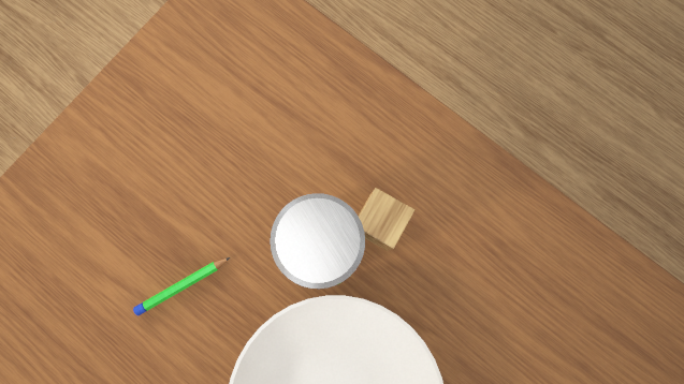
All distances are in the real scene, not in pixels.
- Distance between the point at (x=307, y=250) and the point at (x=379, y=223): 107 mm
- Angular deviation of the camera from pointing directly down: 10°
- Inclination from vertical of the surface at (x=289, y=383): 90°
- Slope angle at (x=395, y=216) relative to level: 0°
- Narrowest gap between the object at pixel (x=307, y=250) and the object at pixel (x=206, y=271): 46 mm
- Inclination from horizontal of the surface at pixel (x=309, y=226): 0°
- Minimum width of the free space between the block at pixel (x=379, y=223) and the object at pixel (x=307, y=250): 4 mm
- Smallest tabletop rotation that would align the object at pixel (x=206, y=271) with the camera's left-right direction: 31°
